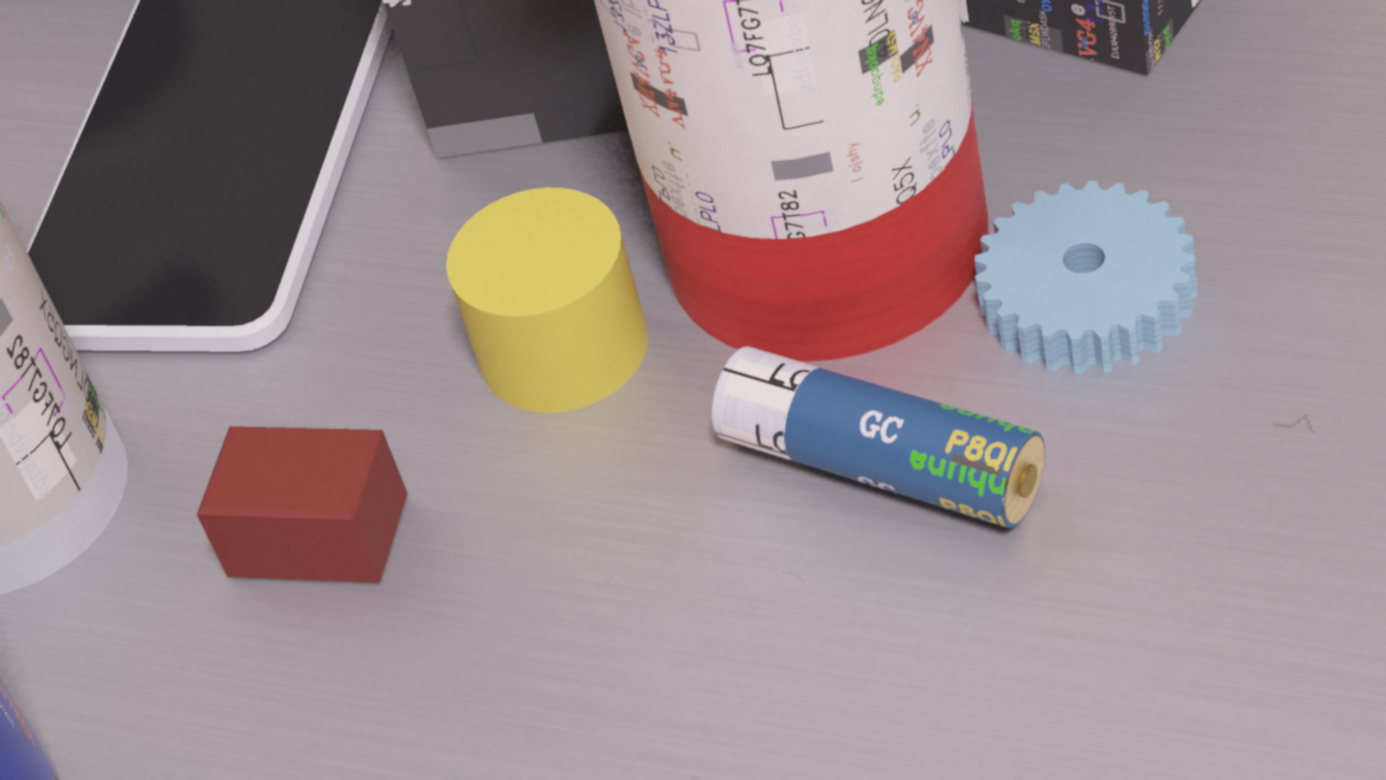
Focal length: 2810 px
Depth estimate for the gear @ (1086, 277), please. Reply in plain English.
The depth at the gear @ (1086, 277) is 61.9 centimetres.
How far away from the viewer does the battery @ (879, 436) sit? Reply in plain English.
The z-distance from the camera to the battery @ (879, 436) is 58.9 centimetres.
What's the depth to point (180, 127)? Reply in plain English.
Point (180, 127) sits 71.4 centimetres from the camera.
